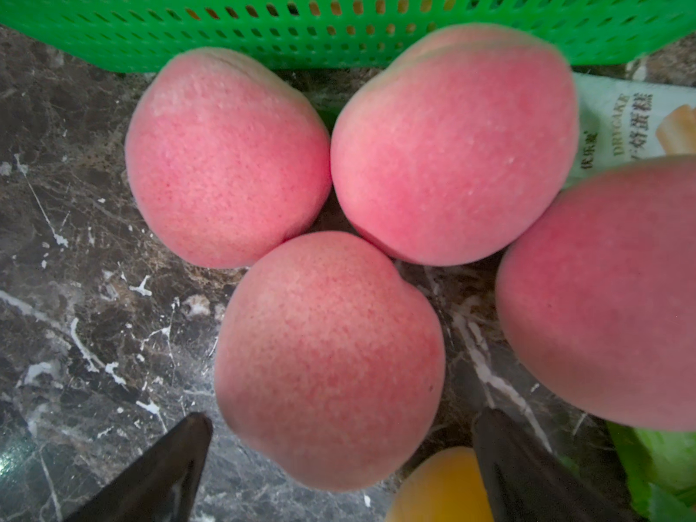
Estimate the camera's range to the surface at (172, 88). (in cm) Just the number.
9

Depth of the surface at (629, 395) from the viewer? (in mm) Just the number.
81

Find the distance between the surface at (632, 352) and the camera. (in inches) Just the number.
3

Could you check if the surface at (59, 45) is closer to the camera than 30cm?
yep

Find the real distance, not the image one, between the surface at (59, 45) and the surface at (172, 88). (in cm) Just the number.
10

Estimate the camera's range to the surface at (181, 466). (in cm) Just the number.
8

